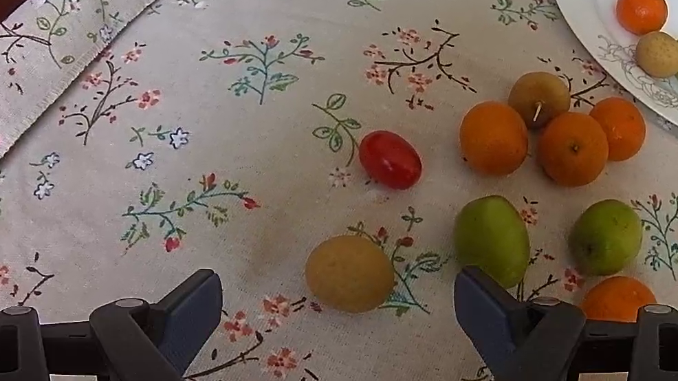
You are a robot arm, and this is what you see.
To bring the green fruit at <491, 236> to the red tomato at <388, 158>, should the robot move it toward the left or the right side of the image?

left

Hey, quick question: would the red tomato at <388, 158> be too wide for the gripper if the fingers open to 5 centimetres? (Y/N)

N

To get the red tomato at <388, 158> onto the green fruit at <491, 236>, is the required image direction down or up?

down

